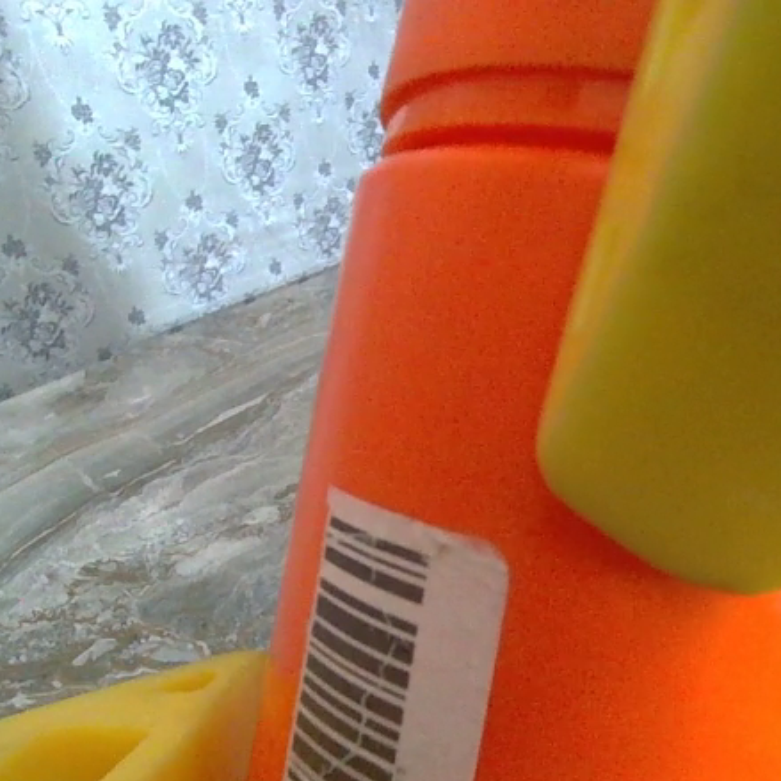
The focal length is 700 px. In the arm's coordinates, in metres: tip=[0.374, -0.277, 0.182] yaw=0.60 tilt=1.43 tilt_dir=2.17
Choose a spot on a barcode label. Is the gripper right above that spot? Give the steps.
Barcode label: pixel (383, 694)
Spot straight below the gripper: (498, 690)
Offset right in the picture: about -0.009 m
Offset up in the picture: about -0.026 m
Picture right, in the arm's axes = (cos(yaw), sin(yaw)) = (cos(0.60), sin(0.60)) = (0.825, 0.565)
Picture up, in the arm's axes = (-sin(yaw), cos(yaw)) = (-0.565, 0.825)
Move = offset right * picture right + offset up * picture up = -0.009 * (0.825, 0.565) + (-0.026) * (-0.565, 0.825) = (0.007, -0.027) m
Target = tip + move = (0.374, -0.277) + (0.007, -0.027) = (0.381, -0.304) m
Distance to move = sqrt(0.007^2 + (-0.027)^2) = 0.028 m
Lined up (within 0.02 m)? 0.028 >= 0.02, so no
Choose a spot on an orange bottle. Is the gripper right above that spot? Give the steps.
Orange bottle: pixel (499, 445)
Spot straight below the gripper: (498, 690)
Offset right in the picture: about -0.003 m
Offset up in the picture: about -0.020 m, after correcting for the viewing angle (in raw pixels, the point is above the landing spot)
Picture right, in the arm's axes = (cos(yaw), sin(yaw)) = (cos(0.60), sin(0.60)) = (0.825, 0.565)
Picture up, in the arm's axes = (-sin(yaw), cos(yaw)) = (-0.565, 0.825)
Move = offset right * picture right + offset up * picture up = -0.003 * (0.825, 0.565) + (-0.020) * (-0.565, 0.825) = (0.009, -0.018) m
Target = tip + move = (0.374, -0.277) + (0.009, -0.018) = (0.383, -0.295) m
Distance to move = sqrt(0.009^2 + (-0.018)^2) = 0.02012 m
Lined up (within 0.02 m)? 0.02012 >= 0.02, so no
